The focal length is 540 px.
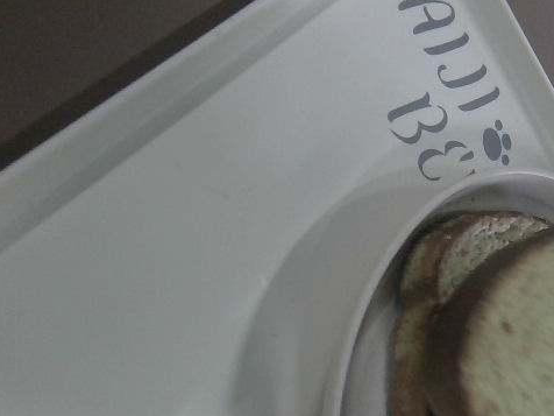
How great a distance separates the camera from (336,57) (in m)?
0.205

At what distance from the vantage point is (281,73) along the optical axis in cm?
19.2

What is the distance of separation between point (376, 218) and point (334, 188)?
0.072ft

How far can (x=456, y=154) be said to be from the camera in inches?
9.10

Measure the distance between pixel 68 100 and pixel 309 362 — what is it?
11.2 cm

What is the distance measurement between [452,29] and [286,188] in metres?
0.114

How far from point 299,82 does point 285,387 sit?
4.19 inches

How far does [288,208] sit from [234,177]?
22 mm

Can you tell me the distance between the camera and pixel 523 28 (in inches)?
10.34

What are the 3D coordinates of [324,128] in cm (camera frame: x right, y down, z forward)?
(1.7, -2.9, 19.9)

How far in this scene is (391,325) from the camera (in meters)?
0.197

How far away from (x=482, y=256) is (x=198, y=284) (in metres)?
0.103

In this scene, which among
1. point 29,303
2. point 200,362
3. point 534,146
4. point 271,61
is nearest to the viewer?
point 29,303

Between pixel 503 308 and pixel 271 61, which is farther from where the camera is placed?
pixel 271 61

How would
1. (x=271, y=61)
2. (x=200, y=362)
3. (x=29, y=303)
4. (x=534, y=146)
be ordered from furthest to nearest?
(x=534, y=146)
(x=271, y=61)
(x=200, y=362)
(x=29, y=303)

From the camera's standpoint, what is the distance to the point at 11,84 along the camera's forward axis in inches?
5.96

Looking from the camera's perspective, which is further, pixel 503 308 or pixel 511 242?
pixel 511 242

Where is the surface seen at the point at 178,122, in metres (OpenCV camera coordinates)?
(-0.030, -0.026, 0.172)

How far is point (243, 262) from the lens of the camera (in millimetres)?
177

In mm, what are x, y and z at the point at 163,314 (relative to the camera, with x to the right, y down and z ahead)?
(-34, 32, 163)

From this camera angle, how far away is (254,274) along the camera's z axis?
0.179 m

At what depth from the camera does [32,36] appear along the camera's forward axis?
15.6 cm

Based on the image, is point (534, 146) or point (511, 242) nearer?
point (511, 242)
